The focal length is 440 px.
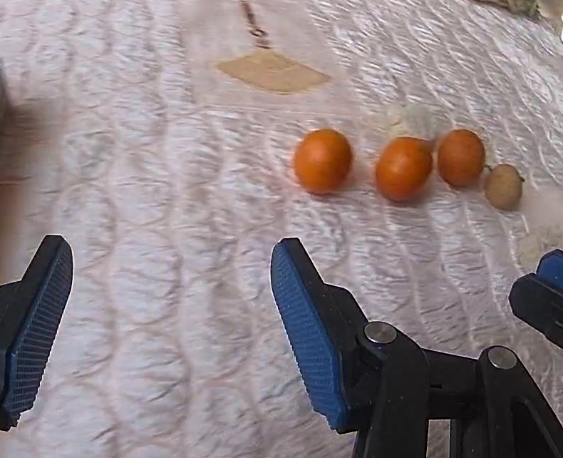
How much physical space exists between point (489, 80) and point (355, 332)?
33.5 cm

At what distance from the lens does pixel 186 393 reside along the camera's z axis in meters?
0.163

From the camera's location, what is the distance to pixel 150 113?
0.224 meters

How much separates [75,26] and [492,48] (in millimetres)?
375

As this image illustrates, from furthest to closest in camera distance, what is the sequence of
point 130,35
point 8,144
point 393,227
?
point 130,35, point 393,227, point 8,144

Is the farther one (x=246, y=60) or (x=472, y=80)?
(x=472, y=80)

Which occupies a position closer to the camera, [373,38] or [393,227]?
[393,227]

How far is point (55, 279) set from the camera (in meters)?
0.096

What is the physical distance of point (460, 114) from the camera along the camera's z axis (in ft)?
0.990

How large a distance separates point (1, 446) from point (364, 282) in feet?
0.562

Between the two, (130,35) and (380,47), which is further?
(380,47)

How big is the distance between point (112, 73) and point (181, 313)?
0.488ft

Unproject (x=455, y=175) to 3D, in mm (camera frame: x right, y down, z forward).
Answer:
(105, -26, 246)

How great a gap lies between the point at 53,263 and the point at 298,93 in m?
0.203

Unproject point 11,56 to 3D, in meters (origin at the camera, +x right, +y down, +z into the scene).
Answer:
(-0.164, -0.103, 0.217)

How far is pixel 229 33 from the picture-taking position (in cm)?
27.8

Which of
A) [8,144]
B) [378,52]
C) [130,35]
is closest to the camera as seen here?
[8,144]

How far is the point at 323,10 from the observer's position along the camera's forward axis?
327mm

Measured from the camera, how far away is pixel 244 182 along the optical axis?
0.716 feet

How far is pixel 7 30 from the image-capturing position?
0.227 metres

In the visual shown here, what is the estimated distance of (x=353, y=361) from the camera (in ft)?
0.274

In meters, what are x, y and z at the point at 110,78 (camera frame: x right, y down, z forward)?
(-0.097, -0.086, 0.229)

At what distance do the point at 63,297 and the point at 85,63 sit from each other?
0.185 meters
